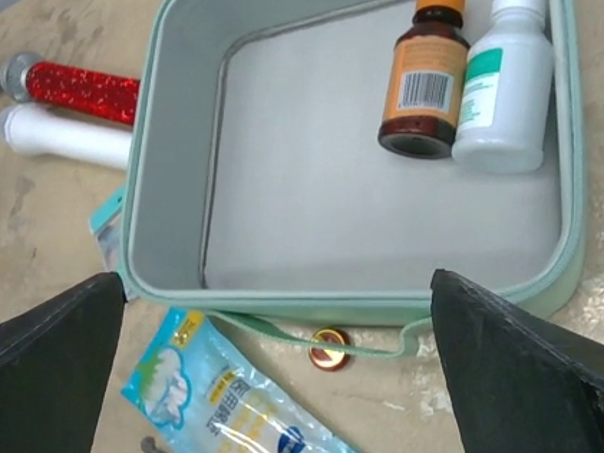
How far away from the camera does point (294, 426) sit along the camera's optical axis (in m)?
0.335

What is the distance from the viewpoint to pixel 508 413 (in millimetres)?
101

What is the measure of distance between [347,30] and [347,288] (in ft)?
0.600

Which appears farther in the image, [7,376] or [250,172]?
[250,172]

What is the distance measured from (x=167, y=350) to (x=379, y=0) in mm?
283

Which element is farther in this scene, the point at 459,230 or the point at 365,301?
the point at 459,230

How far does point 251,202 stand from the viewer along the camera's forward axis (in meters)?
0.400

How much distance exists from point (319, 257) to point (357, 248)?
0.027m

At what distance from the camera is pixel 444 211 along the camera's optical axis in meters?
0.333

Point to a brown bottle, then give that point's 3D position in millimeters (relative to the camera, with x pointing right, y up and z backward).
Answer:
[425, 72], at (68, 85, -314)

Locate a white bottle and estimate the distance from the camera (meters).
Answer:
(507, 79), 0.289 meters

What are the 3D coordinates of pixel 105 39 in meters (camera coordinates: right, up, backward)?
(-0.192, 0.183, -0.538)

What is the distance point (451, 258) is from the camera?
32.4 cm

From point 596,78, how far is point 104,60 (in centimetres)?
41.9

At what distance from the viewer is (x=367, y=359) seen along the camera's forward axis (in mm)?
340

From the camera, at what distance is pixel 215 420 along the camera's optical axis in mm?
357

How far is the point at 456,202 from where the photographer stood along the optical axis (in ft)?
1.085

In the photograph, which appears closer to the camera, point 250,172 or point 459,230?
point 459,230

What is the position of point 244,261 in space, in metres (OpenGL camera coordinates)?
(-0.040, -0.024, -0.391)
